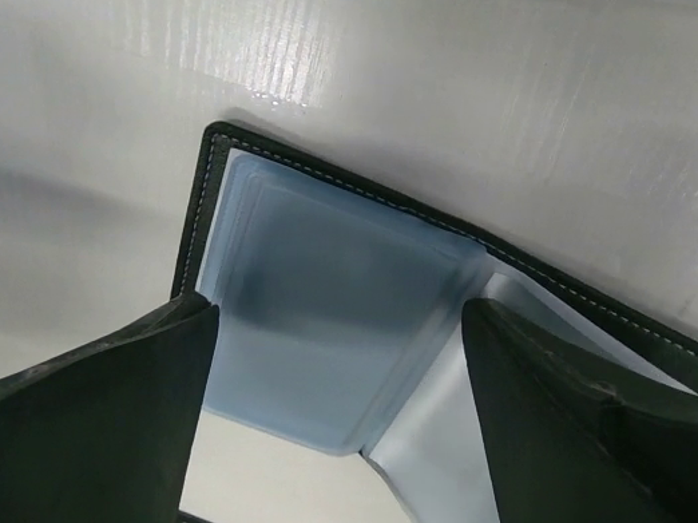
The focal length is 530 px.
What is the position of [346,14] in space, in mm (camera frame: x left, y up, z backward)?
(0, 60, -125)

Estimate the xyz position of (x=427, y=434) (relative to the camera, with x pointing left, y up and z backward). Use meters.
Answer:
(-0.027, -0.060, -0.186)

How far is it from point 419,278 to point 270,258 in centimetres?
4.3

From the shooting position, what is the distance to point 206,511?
0.259 metres

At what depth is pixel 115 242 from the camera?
7.10 inches

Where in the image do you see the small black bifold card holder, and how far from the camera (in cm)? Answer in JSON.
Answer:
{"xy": [310, 258], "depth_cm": 15.0}

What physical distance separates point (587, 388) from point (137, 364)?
0.252ft

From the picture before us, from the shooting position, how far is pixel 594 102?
123 millimetres

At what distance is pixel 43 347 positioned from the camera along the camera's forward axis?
220 millimetres

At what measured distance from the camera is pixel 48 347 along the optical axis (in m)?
0.219

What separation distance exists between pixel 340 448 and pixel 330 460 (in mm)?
23

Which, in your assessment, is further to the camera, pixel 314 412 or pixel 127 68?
pixel 314 412

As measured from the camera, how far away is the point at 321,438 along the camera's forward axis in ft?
0.634

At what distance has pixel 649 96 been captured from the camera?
0.393 feet

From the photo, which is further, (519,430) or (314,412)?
(314,412)

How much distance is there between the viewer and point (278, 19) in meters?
0.129

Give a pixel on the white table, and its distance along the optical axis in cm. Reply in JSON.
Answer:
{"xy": [83, 84], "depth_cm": 15.1}

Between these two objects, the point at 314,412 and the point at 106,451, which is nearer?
the point at 106,451

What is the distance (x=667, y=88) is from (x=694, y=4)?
0.018 meters
